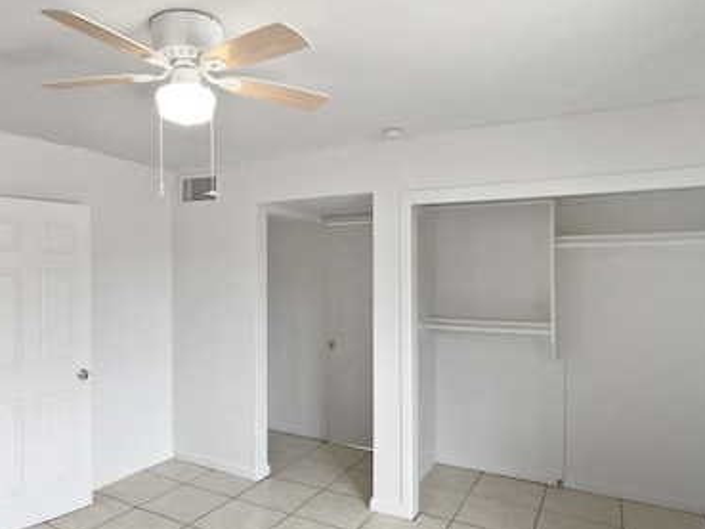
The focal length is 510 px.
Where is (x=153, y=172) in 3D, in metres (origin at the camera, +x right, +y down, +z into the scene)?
(-1.62, -0.73, 4.01)

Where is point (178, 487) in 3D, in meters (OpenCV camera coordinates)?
(-1.30, 1.67, 3.57)

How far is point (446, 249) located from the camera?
14.1 ft

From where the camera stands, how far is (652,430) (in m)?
3.72

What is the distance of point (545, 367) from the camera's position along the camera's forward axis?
4029 mm

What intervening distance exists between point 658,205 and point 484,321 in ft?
4.47

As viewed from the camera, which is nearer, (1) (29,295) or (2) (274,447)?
(1) (29,295)

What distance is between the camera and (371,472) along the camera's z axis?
161 inches

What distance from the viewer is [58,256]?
3.13 meters

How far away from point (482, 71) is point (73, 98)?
194cm

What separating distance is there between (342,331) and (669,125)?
2.89 metres

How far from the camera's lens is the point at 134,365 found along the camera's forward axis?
3.81m

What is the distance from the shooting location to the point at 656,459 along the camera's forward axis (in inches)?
146

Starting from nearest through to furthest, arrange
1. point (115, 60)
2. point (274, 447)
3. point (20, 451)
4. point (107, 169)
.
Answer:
1. point (115, 60)
2. point (20, 451)
3. point (107, 169)
4. point (274, 447)

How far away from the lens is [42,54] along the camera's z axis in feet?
6.40

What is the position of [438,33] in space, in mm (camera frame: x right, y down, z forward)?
(296, -838, 1998)

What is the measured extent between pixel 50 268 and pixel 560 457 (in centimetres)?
385

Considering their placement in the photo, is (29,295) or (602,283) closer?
(29,295)

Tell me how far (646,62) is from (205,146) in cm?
249

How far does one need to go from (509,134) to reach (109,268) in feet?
9.37

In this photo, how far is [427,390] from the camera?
4.00 meters

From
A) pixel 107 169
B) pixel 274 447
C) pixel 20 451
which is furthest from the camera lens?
pixel 274 447

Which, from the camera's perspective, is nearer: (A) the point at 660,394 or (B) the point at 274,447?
(A) the point at 660,394
